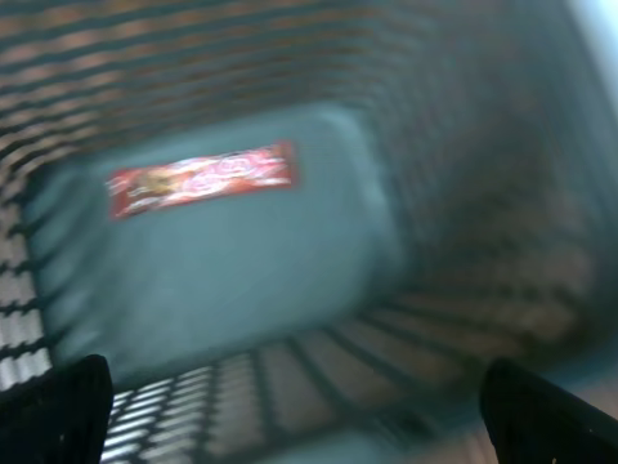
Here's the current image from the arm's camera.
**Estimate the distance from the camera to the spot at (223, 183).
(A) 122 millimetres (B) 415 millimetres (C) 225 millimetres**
B

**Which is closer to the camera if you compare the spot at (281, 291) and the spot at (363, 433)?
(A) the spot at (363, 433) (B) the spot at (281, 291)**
A

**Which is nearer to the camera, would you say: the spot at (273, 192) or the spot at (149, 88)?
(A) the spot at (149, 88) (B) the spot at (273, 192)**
A

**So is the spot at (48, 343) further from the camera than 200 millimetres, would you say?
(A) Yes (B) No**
A

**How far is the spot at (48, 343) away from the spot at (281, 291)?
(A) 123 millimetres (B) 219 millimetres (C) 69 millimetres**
B

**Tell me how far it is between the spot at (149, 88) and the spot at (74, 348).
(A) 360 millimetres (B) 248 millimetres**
B

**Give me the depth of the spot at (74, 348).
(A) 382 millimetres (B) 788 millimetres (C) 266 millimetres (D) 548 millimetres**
A

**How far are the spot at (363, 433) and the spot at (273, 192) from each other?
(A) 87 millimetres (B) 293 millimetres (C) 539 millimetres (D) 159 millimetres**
B

